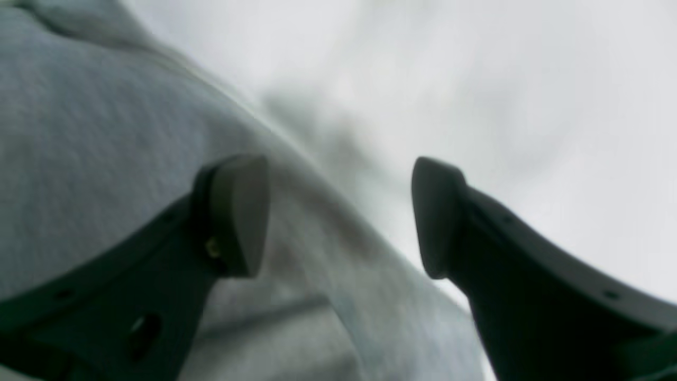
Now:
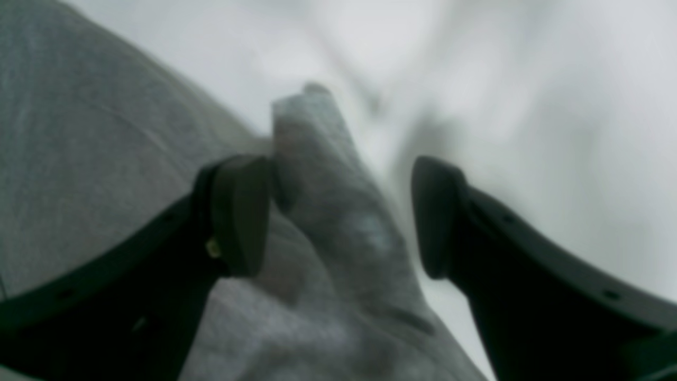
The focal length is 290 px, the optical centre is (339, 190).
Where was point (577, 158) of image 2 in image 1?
out of view
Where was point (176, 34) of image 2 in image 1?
out of view
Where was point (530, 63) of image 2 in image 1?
out of view
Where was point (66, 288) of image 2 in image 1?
on the gripper
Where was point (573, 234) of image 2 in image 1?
out of view
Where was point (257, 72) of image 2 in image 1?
out of view
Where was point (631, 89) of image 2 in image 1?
out of view
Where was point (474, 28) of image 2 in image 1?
out of view
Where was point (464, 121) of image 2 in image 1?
out of view
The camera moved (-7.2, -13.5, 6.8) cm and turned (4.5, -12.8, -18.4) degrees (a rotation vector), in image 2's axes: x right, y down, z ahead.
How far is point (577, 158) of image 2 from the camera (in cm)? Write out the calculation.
In image 1: out of view, so can't triangulate
Estimated depth ≈ 11.9 cm
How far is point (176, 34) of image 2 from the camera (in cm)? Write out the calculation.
In image 1: out of view, so can't triangulate
Estimated depth ≈ 17.0 cm
